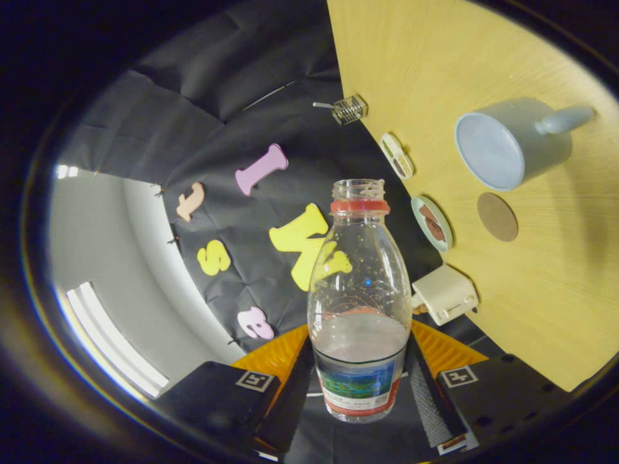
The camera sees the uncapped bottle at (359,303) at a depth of 87 mm.
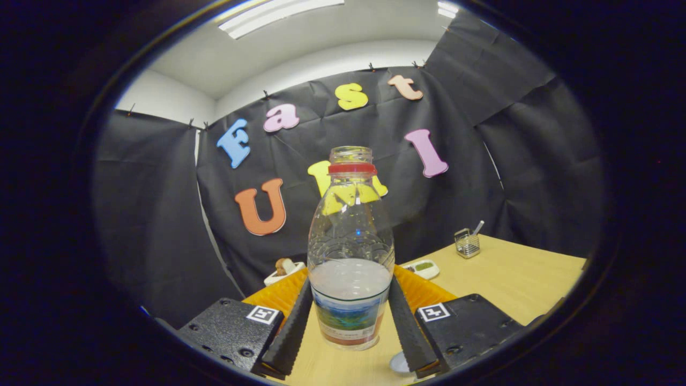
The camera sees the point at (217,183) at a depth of 878 mm.
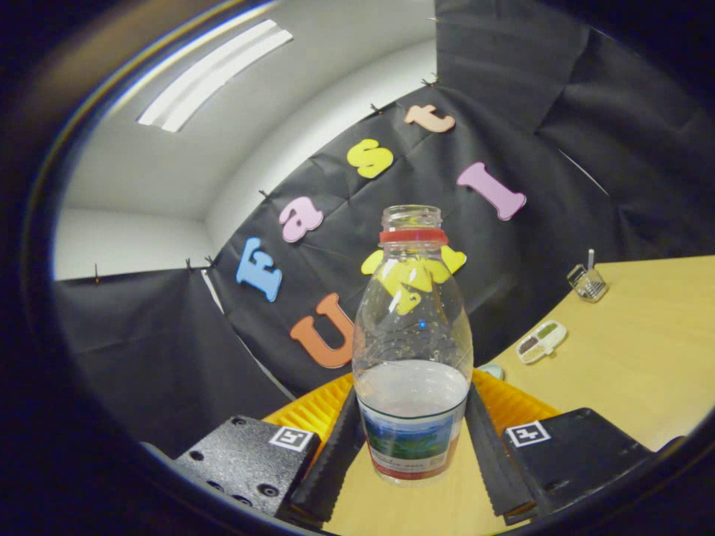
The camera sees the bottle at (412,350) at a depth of 92 mm.
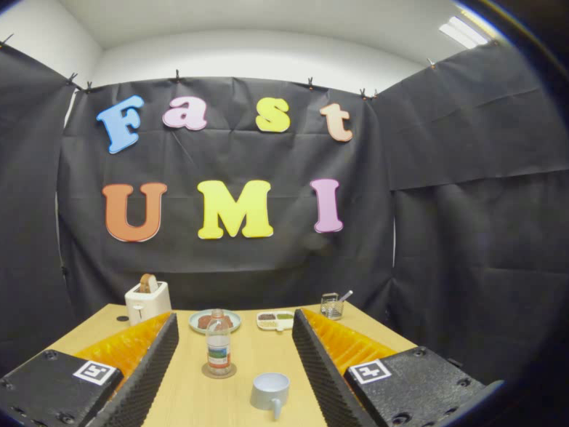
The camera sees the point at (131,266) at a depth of 881 mm.
